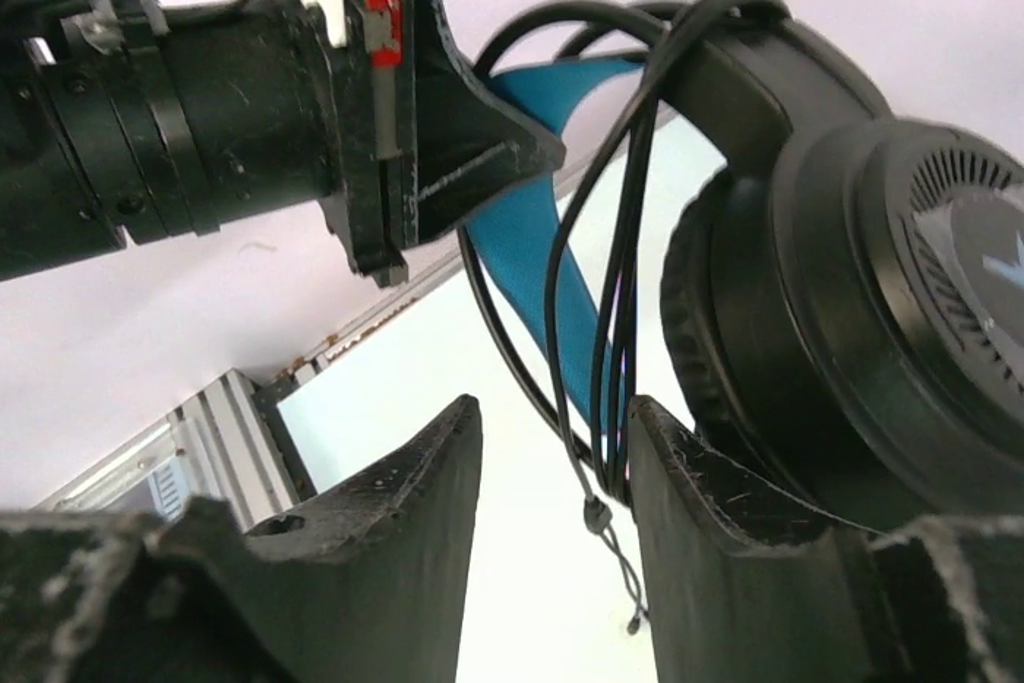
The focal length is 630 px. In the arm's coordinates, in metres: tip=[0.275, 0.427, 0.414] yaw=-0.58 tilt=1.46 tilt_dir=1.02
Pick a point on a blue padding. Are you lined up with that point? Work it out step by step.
Blue padding: at (512, 228)
Spot straight below the gripper: (685, 632)
Error right in the image ~ -0.028 m
Error up in the image ~ 0.103 m
Image right, in the arm's axes = (cos(yaw), sin(yaw)) = (cos(-0.58), sin(-0.58)) = (0.836, -0.548)
Image up, in the arm's axes = (-sin(yaw), cos(yaw)) = (0.548, 0.836)
Move = error right * image right + error up * image up = -0.028 * (0.836, -0.548) + 0.103 * (0.548, 0.836) = (0.033, 0.101) m
New position = tip + move = (0.275, 0.427) + (0.033, 0.101) = (0.308, 0.528) m
Distance to move = sqrt(0.033**2 + 0.101**2) = 0.106 m
Lined up (within 0.02 m)? 0.106 >= 0.02, so no
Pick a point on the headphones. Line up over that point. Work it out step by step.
Headphones: at (900, 331)
Spot straight below the gripper: (685, 632)
Error right in the image ~ 0.070 m
Error up in the image ~ -0.007 m (measured in the arm's xy plane; from this camera angle, the point appears above the landing spot)
Image right, in the arm's axes = (cos(yaw), sin(yaw)) = (cos(-0.58), sin(-0.58)) = (0.836, -0.548)
Image up, in the arm's axes = (-sin(yaw), cos(yaw)) = (0.548, 0.836)
Move = error right * image right + error up * image up = 0.070 * (0.836, -0.548) + (-0.007) * (0.548, 0.836) = (0.055, -0.044) m
New position = tip + move = (0.275, 0.427) + (0.055, -0.044) = (0.330, 0.383) m
Distance to move = sqrt(0.055**2 + (-0.044)**2) = 0.070 m
Lined up to begin with (within 0.02 m)? 0.070 >= 0.02, so no
